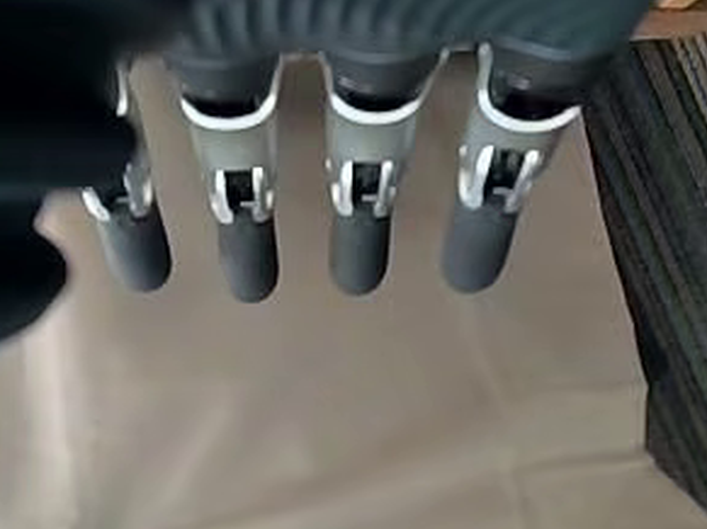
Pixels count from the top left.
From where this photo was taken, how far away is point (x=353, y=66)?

I'd estimate 0.13 metres.

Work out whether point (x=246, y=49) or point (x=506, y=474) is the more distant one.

Point (x=506, y=474), by depth.

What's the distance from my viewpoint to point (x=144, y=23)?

Roughly 0.06 metres from the viewpoint.

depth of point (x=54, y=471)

0.30 metres from the camera.

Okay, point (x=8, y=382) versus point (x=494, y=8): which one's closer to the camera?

I'd say point (x=494, y=8).

